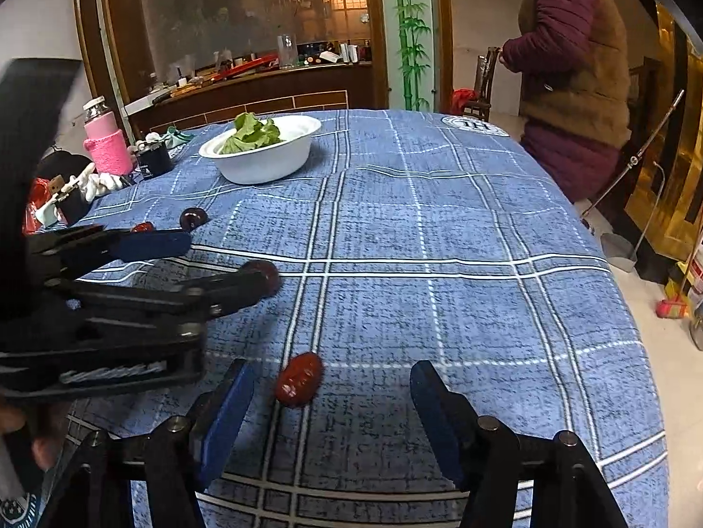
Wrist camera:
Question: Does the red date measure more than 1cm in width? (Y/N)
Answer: Y

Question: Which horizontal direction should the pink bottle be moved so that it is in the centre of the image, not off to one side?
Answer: right

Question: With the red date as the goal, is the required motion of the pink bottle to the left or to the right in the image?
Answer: right

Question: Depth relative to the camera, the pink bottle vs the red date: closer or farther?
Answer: farther

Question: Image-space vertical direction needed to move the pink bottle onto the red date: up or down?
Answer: down

